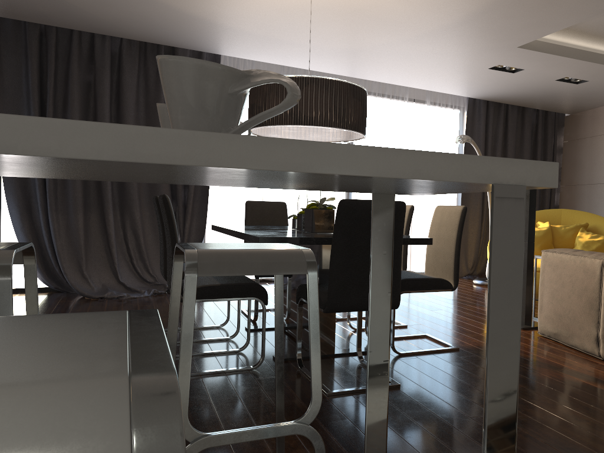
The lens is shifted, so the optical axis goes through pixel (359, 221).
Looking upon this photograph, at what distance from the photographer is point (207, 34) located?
483 centimetres

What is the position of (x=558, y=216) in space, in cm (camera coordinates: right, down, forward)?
(243, -6, 631)

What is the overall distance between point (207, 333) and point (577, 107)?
621 centimetres

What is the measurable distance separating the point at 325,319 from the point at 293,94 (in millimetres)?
2607

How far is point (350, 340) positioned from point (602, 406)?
65.9 inches

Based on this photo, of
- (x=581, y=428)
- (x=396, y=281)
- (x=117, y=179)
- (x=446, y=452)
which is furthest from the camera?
(x=396, y=281)

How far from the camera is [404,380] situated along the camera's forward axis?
2800 mm

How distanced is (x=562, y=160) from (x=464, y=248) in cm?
239

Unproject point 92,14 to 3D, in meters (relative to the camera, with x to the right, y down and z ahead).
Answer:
(-2.26, -1.76, 4.40)

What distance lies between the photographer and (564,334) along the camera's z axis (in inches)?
142

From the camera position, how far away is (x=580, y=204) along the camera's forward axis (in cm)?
782

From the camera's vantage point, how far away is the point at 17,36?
15.9ft

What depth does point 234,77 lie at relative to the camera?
2.39 feet

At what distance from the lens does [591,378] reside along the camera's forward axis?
293 centimetres

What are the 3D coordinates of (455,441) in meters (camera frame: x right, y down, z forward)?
(0.39, 0.88, 2.08)

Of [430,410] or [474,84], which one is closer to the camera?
[430,410]

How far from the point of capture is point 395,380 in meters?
2.81

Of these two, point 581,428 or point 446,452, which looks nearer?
point 446,452

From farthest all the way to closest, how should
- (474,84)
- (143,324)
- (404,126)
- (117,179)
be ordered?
(404,126) > (474,84) > (117,179) > (143,324)

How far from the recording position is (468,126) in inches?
289

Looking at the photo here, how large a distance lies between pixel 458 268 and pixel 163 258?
1.94 meters

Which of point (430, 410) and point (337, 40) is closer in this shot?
point (430, 410)

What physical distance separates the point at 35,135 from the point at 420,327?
12.4 feet
